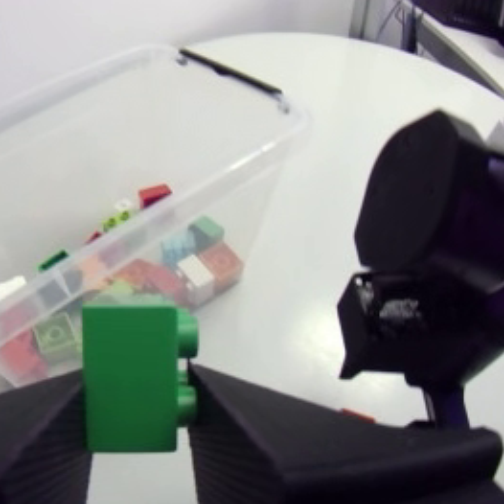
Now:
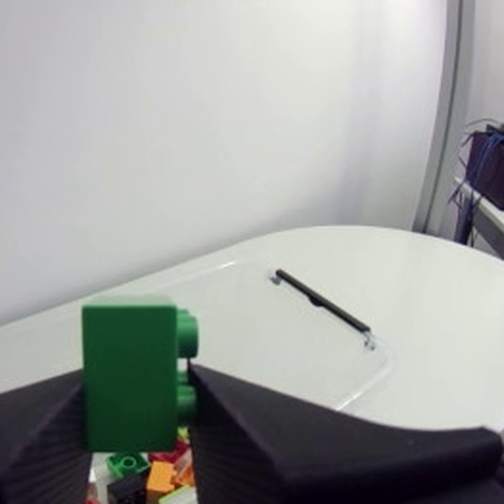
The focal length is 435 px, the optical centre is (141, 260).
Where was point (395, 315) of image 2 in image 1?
[332, 109]
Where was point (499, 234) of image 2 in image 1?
[446, 49]
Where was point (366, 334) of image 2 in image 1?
[278, 96]
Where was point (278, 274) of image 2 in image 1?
[183, 54]
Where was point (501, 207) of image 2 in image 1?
[445, 23]
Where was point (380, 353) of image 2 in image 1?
[295, 115]
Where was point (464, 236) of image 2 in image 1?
[410, 49]
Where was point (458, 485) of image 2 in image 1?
on the gripper
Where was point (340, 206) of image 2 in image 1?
[271, 15]
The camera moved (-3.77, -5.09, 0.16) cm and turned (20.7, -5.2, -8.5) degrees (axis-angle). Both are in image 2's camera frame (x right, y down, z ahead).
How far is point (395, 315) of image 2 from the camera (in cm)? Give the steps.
Match in image 1: (332, 109)
Lens distortion: too large to triangulate
Depth: about 60.4 cm
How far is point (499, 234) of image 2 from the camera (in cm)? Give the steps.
Match in image 1: (446, 49)
Lens distortion: too large to triangulate
Depth: about 99.7 cm
